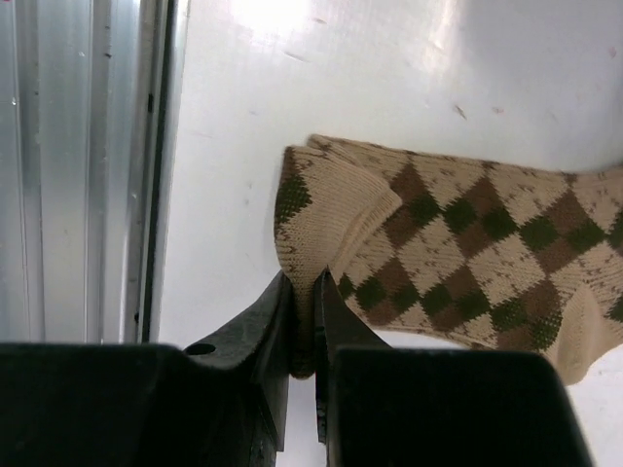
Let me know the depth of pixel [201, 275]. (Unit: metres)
0.178 metres
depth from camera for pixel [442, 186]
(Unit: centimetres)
14.8 centimetres
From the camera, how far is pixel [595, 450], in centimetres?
19.0 centimetres
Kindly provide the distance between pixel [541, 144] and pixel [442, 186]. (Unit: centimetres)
4.2 centimetres
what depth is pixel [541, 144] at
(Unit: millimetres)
148 millimetres
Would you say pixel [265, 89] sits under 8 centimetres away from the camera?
no
